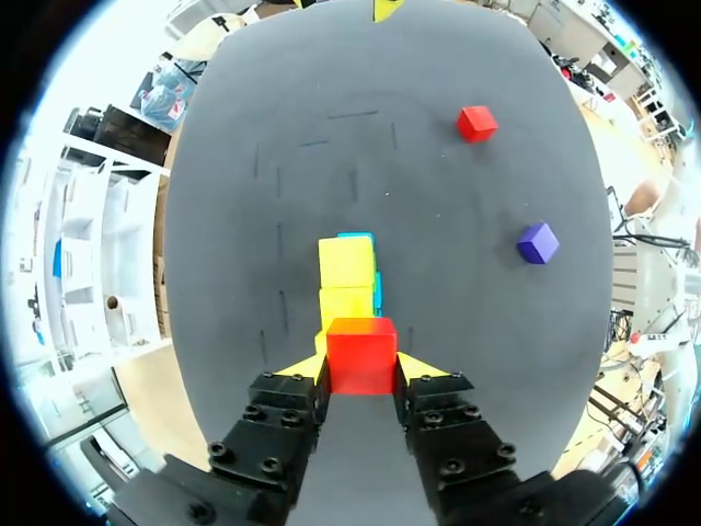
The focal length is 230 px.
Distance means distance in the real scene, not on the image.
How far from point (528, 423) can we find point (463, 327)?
20.6 cm

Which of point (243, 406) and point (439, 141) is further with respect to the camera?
point (243, 406)

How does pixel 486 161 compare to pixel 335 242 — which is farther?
pixel 486 161

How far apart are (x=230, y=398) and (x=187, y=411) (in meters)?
1.726

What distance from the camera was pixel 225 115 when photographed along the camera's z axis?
0.247 m

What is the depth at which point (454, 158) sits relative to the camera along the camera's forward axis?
0.212 metres

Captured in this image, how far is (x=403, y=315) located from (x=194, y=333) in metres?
0.282

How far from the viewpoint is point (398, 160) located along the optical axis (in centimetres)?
21.9

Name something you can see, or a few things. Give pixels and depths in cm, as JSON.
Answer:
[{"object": "yellow cubes", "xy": [347, 265], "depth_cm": 13.7}, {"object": "red cube", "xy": [362, 352], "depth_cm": 10.4}]

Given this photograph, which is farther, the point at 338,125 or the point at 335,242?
the point at 338,125

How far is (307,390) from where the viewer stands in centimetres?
7.7

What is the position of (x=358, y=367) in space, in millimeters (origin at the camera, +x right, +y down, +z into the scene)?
(-1, 48, 105)

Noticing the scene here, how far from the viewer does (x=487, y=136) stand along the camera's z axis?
0.194m

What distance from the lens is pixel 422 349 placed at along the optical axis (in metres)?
0.220

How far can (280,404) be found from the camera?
71 mm

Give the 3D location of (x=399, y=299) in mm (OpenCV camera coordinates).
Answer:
(37, 31, 222)

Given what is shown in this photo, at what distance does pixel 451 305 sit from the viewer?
0.216m

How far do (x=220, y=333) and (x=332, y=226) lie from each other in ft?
0.646
